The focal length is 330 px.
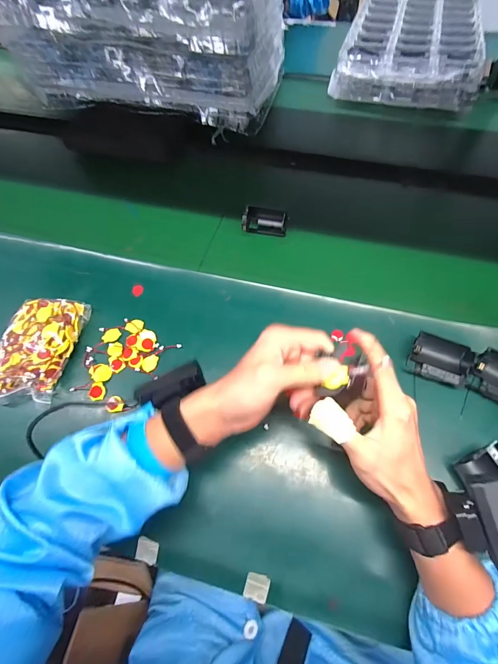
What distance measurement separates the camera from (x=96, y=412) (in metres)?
0.440

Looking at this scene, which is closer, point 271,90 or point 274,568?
point 274,568

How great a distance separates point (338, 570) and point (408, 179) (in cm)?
71.0

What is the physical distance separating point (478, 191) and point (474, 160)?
0.871ft

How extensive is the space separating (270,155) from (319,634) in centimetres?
84.9

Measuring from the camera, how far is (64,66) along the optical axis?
64.3 centimetres

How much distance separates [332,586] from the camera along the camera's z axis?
332 mm

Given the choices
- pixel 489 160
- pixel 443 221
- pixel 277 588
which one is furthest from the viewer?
pixel 489 160

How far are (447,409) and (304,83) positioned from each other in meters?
0.780

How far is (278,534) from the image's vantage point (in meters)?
0.365

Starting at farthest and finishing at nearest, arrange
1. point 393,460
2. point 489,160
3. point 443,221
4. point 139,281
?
1. point 489,160
2. point 443,221
3. point 139,281
4. point 393,460

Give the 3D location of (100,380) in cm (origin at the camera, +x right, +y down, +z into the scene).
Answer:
(-19.0, 6.0, 44.5)

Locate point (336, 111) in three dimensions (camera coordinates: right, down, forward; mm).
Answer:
(210, -523, 732)

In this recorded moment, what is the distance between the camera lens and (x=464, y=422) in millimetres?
389

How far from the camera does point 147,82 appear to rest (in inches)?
24.20

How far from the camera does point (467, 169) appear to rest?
79.8cm

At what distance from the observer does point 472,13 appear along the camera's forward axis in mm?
714

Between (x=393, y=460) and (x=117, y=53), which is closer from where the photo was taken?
(x=393, y=460)

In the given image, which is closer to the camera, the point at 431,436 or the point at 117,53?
the point at 431,436

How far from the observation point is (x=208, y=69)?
22.97 inches

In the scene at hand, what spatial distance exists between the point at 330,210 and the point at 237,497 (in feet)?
2.193

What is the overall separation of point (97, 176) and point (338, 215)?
0.559m

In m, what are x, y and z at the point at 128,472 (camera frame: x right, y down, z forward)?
(-0.100, 0.117, 0.293)
